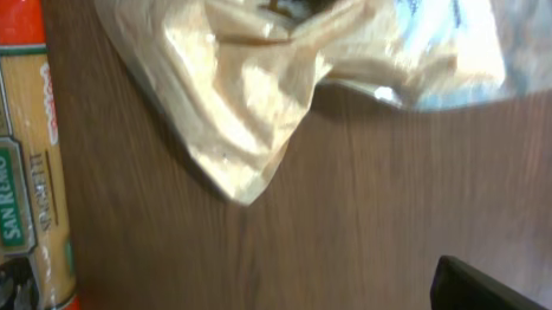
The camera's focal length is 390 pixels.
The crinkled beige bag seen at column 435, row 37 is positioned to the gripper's right.
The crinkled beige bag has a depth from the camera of 17 cm.
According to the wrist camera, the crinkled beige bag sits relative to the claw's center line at 4 cm up.
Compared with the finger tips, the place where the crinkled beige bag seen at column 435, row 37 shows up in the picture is higher.
